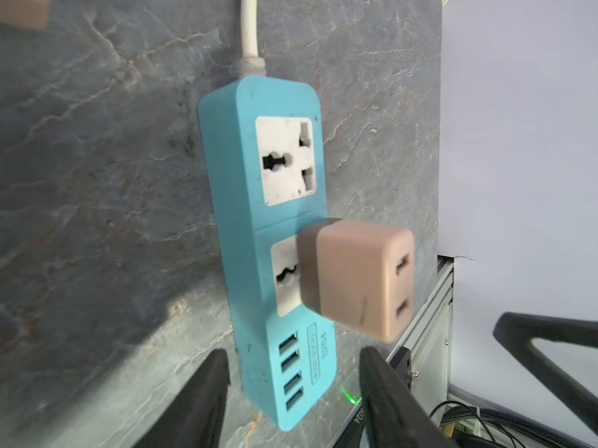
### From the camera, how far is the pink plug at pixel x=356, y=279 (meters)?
0.099 m

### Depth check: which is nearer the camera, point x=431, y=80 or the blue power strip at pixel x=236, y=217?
the blue power strip at pixel x=236, y=217

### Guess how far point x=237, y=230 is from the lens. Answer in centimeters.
11.0 cm

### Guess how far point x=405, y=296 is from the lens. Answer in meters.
0.104 m

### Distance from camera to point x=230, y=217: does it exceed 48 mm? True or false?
true

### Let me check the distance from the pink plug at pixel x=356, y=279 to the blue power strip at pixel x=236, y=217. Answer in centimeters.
5.5 cm

